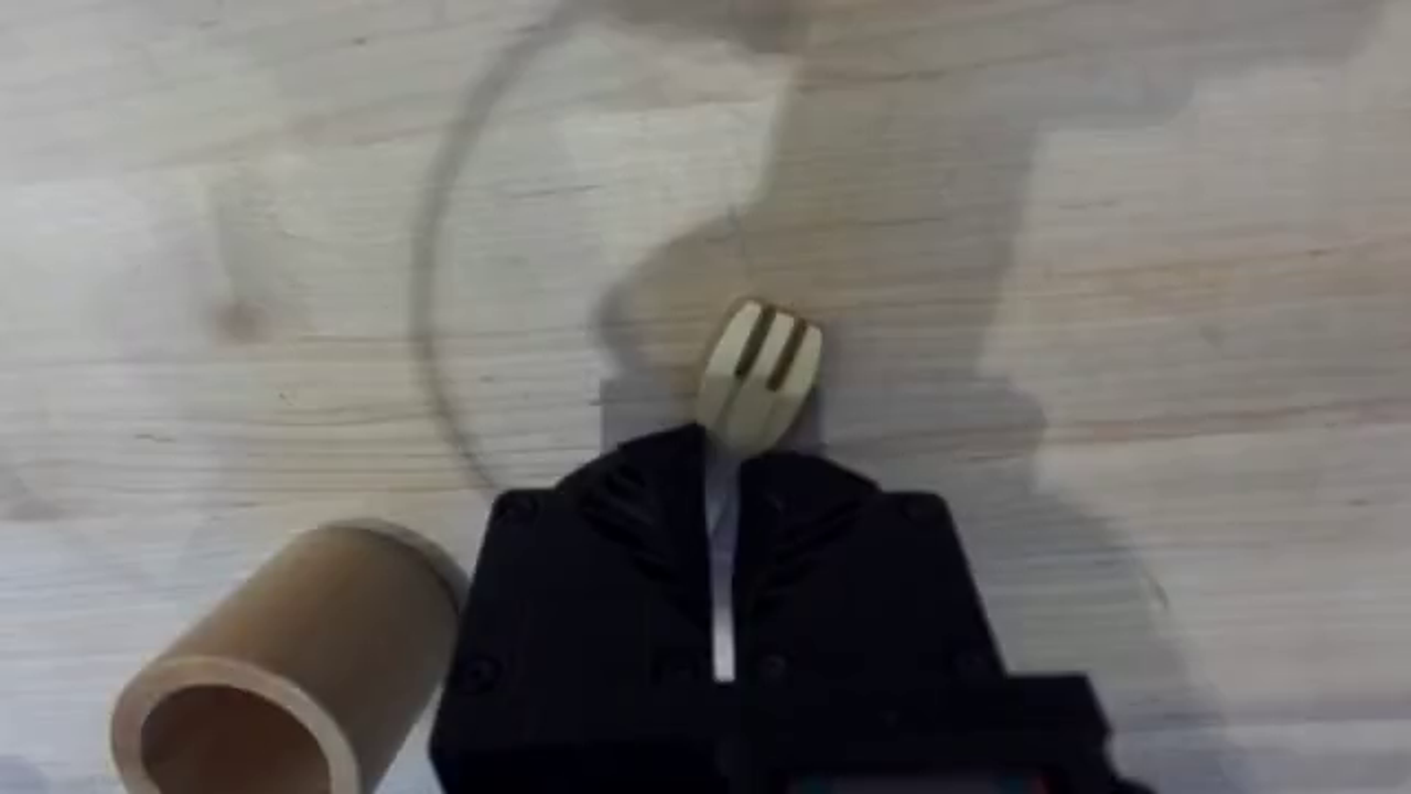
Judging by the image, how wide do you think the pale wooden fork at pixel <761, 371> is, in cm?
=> 2.8 cm.
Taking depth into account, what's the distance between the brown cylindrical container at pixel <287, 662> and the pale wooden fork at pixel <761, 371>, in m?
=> 0.126 m.
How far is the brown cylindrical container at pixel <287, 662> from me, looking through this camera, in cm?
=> 17.5 cm.
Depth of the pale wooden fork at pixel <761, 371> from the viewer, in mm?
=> 205 mm.
